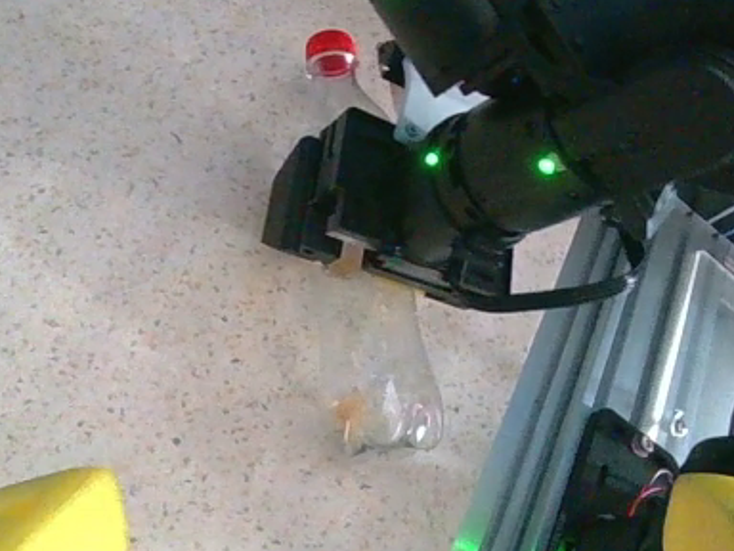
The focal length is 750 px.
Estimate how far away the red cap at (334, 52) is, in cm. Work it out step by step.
Real span ≈ 3.0 cm
Edges: (306, 52), (356, 52)
Span in pixels = 356 - 306 = 50 px
Depth = focal length × real span / span in pixels = 750 × 3.0 / 50 = 45.0 cm
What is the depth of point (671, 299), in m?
0.557
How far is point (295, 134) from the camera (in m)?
0.460
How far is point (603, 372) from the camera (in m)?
0.497
